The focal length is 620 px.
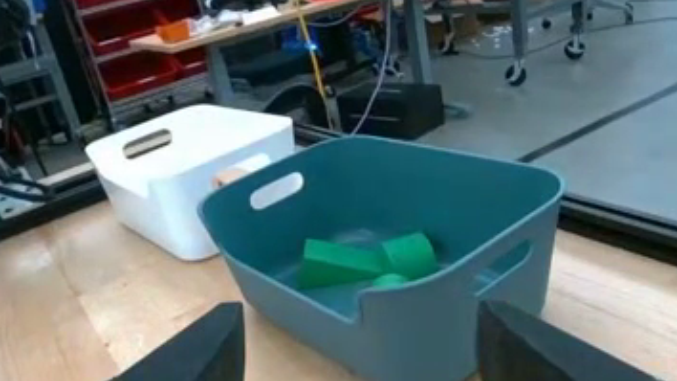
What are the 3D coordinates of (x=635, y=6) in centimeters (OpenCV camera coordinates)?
(212.5, -131.3, 462.3)

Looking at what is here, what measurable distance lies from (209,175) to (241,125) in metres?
0.13

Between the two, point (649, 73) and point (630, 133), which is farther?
point (649, 73)

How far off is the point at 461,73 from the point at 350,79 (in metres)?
0.71

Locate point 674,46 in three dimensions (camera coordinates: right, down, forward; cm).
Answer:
(190.6, -81.4, 367.4)

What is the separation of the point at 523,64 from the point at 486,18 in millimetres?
776

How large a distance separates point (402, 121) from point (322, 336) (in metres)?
2.75

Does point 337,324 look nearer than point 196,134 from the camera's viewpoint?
Yes

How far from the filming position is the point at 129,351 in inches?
15.64

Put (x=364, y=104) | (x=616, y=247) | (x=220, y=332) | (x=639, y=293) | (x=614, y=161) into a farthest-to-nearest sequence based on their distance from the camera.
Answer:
(x=364, y=104) → (x=614, y=161) → (x=616, y=247) → (x=639, y=293) → (x=220, y=332)

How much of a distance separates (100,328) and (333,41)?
11.424ft

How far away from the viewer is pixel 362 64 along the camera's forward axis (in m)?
3.94

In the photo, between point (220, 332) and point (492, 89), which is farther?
point (492, 89)

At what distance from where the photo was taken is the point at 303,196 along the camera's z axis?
450 mm

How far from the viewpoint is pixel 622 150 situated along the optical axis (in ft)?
8.39

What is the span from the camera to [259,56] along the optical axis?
10.639ft

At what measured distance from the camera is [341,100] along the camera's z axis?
3.30m

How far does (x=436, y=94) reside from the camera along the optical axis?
309.2 centimetres

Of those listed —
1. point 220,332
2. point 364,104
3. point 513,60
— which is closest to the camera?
point 220,332

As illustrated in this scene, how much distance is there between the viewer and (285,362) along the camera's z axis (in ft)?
1.18

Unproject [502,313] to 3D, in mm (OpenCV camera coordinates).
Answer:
(26, 20, 99)

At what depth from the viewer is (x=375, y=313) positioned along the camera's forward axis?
27.9 cm

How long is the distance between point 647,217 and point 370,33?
3631 mm
